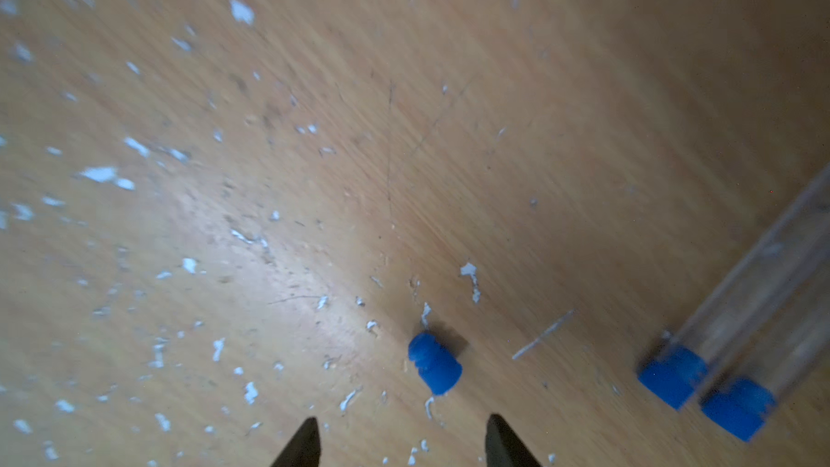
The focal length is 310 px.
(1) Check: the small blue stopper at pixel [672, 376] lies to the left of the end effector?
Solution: No
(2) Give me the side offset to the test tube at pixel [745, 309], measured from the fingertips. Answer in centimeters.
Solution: 13.4 right
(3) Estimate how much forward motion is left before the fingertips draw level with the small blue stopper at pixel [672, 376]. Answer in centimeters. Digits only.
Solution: 2.7
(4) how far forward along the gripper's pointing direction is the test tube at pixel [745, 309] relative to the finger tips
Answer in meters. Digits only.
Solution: 0.036
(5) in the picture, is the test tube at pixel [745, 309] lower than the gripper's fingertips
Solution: No
